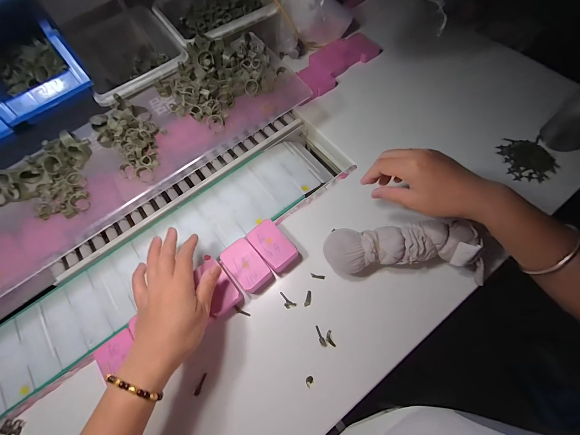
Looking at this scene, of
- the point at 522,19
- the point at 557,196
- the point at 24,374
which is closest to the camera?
the point at 24,374

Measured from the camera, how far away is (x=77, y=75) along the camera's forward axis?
1.270ft

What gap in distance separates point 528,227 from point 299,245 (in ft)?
0.906

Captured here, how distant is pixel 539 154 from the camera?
44.0 centimetres

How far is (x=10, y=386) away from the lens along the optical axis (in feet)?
1.205

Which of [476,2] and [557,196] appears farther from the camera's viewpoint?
[476,2]

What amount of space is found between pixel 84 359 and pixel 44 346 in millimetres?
60

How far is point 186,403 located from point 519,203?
1.503 feet

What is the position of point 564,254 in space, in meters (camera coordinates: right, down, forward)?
(0.282, 0.038, 0.280)

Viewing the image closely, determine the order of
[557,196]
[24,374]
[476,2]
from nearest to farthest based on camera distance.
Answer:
[24,374] < [557,196] < [476,2]

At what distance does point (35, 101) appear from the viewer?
0.379 m

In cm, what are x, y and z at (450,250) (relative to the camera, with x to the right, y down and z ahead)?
(21.3, 4.3, 36.3)

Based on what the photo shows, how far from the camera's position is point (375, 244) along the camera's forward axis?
367 mm

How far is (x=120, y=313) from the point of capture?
0.396 metres

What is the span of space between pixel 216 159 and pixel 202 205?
99 mm

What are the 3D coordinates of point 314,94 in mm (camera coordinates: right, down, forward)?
(49, -243, 540)

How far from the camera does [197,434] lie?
1.112ft

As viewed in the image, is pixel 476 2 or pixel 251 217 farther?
pixel 476 2

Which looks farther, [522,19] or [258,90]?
[522,19]

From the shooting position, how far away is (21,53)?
40.9 centimetres

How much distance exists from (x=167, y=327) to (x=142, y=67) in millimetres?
515

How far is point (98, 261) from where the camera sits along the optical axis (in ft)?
1.413

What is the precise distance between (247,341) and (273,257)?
121 mm
